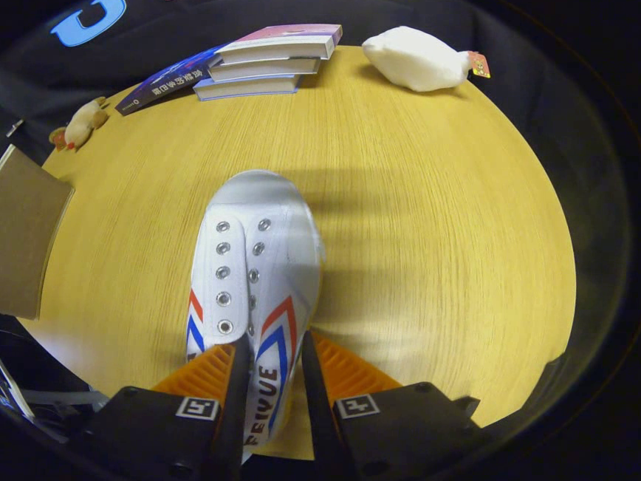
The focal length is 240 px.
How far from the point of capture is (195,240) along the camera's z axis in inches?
7.68

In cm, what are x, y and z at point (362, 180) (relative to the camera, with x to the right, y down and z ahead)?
(3.9, -6.2, 21.2)

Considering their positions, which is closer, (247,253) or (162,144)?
(247,253)

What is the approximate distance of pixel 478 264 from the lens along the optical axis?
6.88 inches

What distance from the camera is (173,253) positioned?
191mm

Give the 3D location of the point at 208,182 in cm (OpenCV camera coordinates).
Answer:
(-11.2, -6.9, 22.2)

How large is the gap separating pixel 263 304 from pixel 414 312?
0.110 metres

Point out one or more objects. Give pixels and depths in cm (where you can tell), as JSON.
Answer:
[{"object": "white shoe", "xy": [251, 262], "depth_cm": 13.7}, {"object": "wooden tabletop", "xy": [427, 210], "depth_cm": 19.7}, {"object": "cardboard box", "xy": [13, 240]}]

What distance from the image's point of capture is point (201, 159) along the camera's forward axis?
9.40 inches

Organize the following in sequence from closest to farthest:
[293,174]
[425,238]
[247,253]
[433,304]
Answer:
[247,253] < [433,304] < [425,238] < [293,174]

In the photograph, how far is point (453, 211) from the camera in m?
0.196

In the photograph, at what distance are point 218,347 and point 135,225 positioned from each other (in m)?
0.194

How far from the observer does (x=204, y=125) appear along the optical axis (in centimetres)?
26.7

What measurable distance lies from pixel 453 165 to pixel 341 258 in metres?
0.170

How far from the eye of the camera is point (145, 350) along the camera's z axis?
153mm

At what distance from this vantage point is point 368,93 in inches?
10.80

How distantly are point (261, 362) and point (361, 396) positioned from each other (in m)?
0.063

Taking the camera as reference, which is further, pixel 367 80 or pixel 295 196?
pixel 367 80
